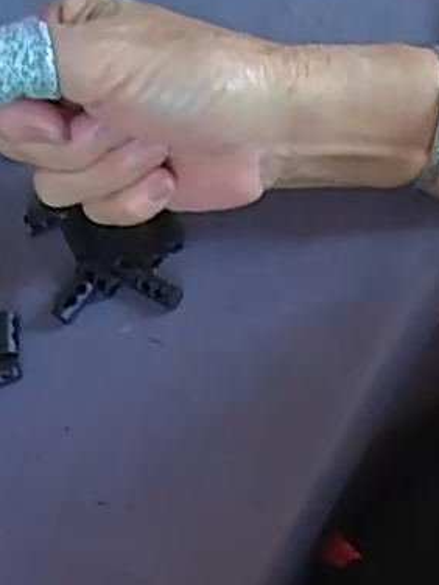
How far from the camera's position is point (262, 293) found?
352mm

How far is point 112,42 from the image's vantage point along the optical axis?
286 millimetres

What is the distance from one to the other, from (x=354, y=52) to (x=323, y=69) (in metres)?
0.015

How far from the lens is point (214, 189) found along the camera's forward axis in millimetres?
325

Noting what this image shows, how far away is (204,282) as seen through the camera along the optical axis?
13.86 inches

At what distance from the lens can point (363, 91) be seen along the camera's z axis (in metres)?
0.313

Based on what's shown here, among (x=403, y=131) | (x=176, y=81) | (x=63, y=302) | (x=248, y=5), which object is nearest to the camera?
(x=176, y=81)

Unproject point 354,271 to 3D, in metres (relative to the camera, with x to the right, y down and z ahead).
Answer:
(0.055, -0.009, 0.353)

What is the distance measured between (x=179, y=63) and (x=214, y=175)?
0.045 metres

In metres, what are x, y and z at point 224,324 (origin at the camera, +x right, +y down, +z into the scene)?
(0.003, 0.013, 0.351)

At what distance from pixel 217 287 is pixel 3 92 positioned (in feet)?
0.360

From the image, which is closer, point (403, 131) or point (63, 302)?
point (403, 131)

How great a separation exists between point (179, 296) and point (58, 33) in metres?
0.112

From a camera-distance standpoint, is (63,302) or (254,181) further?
(63,302)

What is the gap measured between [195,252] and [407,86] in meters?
0.106

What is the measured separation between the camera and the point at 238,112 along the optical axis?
299mm

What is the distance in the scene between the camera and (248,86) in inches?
11.67

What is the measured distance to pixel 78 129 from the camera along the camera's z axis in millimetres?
311

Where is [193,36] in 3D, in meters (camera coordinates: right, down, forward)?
(-0.008, -0.084, 0.294)

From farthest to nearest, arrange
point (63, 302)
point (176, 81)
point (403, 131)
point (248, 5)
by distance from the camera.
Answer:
1. point (248, 5)
2. point (63, 302)
3. point (403, 131)
4. point (176, 81)

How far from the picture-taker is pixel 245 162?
1.035 ft

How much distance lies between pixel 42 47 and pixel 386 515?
0.851ft
